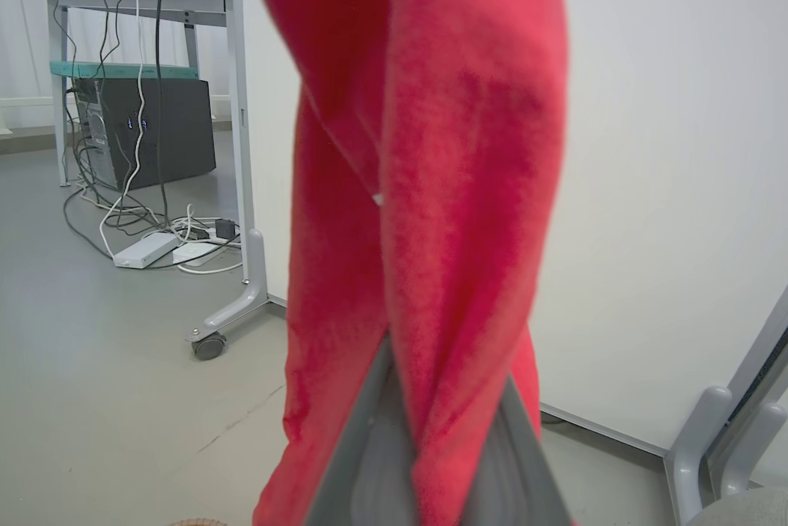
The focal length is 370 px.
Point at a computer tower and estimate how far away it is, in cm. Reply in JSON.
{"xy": [107, 96], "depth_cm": 138.2}
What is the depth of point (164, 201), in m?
1.509
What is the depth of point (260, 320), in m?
0.937
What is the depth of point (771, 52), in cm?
41.2
